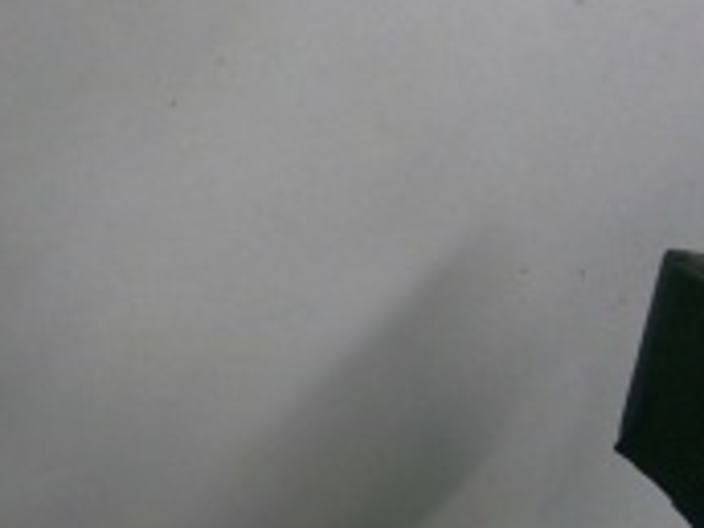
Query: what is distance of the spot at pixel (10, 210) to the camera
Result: roughly 0.11 m
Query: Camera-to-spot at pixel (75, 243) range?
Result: roughly 0.11 m
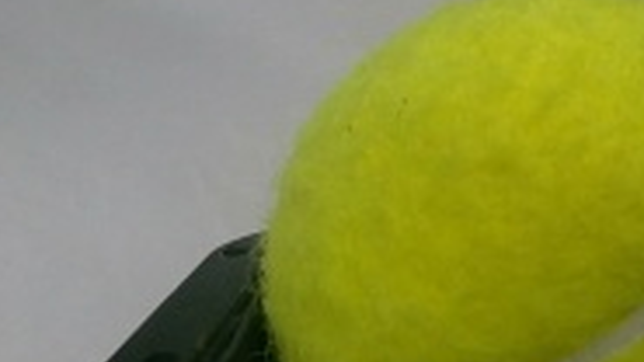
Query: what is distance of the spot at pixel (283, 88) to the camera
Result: roughly 0.19 m
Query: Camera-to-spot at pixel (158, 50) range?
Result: roughly 0.21 m
